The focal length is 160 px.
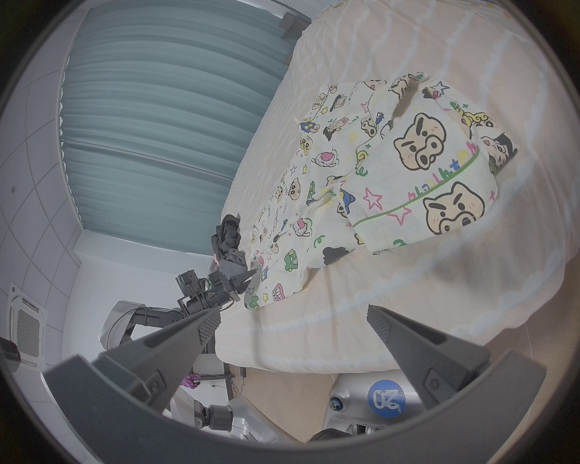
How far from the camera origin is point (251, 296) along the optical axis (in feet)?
1.325

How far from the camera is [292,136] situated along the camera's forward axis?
0.449 metres

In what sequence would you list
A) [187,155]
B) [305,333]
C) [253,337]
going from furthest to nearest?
[187,155], [253,337], [305,333]

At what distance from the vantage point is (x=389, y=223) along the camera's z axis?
0.142 meters

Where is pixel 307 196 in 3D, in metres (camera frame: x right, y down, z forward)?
(0.037, -0.073, 0.318)

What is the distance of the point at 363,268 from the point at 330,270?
0.185 ft

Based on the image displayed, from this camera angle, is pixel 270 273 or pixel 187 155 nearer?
pixel 270 273

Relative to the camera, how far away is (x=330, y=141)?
271 millimetres

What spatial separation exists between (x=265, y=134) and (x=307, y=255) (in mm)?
809

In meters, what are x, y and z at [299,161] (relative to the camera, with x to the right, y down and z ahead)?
(0.025, -0.173, 0.366)

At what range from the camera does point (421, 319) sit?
11.2 cm

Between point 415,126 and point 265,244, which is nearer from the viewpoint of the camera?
point 415,126

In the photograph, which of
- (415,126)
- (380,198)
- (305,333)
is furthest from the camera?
(305,333)

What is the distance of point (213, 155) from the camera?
146.0cm

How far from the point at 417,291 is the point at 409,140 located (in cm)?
14.1

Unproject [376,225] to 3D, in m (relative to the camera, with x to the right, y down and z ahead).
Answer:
(0.092, -0.006, 0.153)

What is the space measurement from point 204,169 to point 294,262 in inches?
68.55

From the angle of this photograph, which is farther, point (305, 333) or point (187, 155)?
point (187, 155)

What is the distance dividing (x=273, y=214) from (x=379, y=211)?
1.075 ft

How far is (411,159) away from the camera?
10.6cm

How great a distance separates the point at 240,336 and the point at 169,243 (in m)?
2.438

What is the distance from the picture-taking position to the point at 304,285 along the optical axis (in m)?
0.269

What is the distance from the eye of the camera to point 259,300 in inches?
14.60
